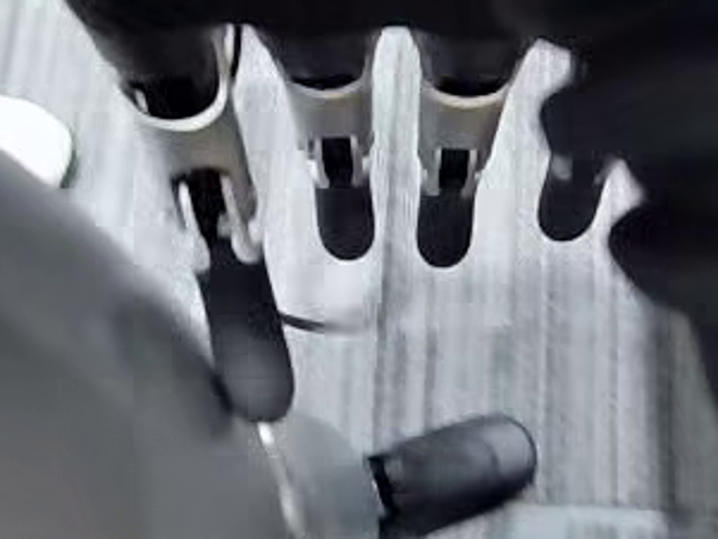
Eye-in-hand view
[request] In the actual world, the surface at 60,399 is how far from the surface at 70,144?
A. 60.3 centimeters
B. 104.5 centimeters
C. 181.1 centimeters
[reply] A
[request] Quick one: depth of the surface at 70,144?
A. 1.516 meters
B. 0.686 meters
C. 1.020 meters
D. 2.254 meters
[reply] B
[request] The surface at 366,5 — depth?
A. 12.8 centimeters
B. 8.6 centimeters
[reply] B
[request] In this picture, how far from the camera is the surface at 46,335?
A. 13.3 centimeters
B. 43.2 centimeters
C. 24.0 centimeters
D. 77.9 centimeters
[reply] A
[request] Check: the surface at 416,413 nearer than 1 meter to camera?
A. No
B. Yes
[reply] B
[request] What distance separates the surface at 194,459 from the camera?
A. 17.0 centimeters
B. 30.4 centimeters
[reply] A
